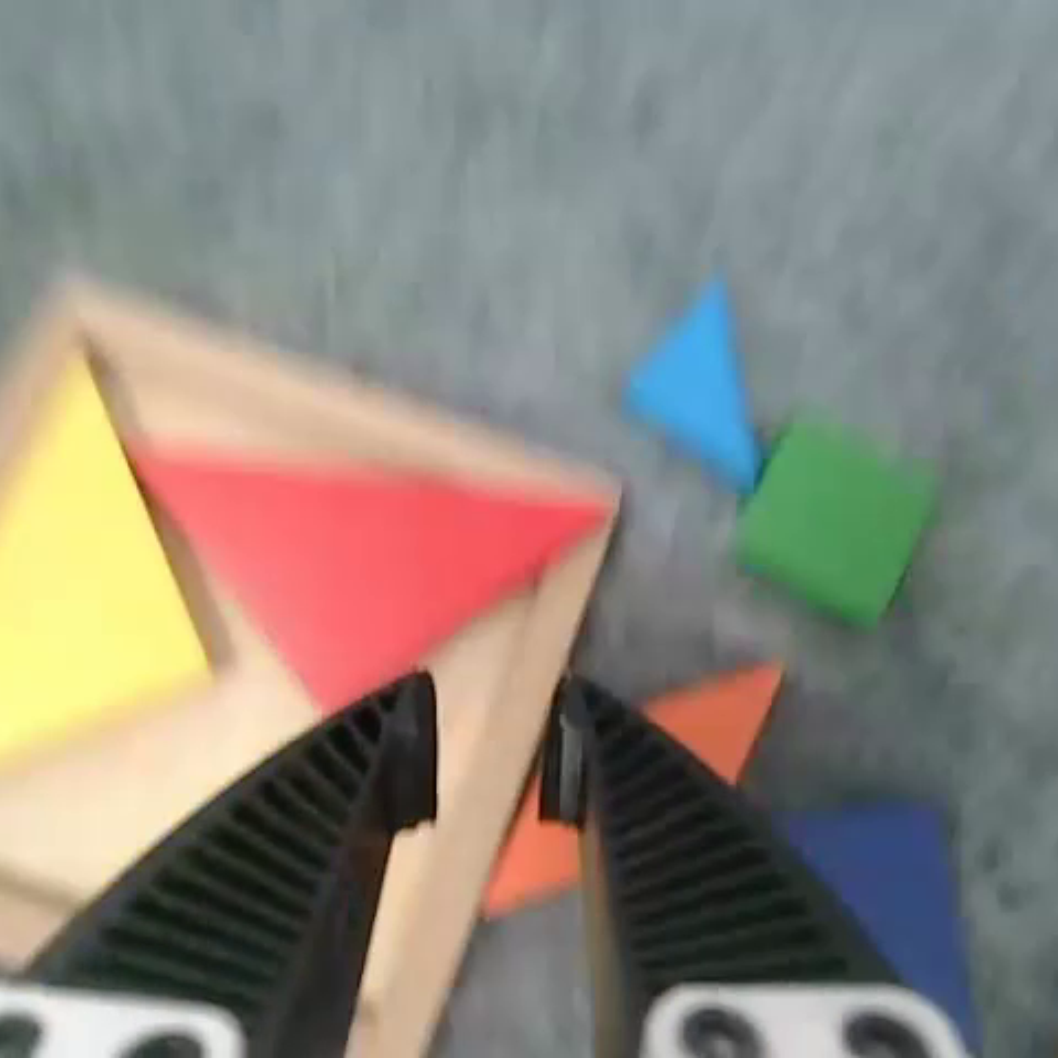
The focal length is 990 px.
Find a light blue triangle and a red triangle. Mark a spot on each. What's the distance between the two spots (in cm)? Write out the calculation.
Light blue triangle: at (693, 389), depth: about 20.4 cm
Red triangle: at (358, 554), depth: about 18.8 cm
Difference in the image plane: about 7.5 cm
Depth difference = 20.4 - 18.8 = 1.6 cm
Distance = sqrt(difference in the image plane^2 + depth difference^2) = sqrt(7.5^2 + 1.6^2) = 7.7 cm
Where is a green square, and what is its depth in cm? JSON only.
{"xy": [840, 521], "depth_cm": 20.2}
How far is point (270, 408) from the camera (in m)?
0.198
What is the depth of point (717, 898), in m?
0.090
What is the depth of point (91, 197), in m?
0.202
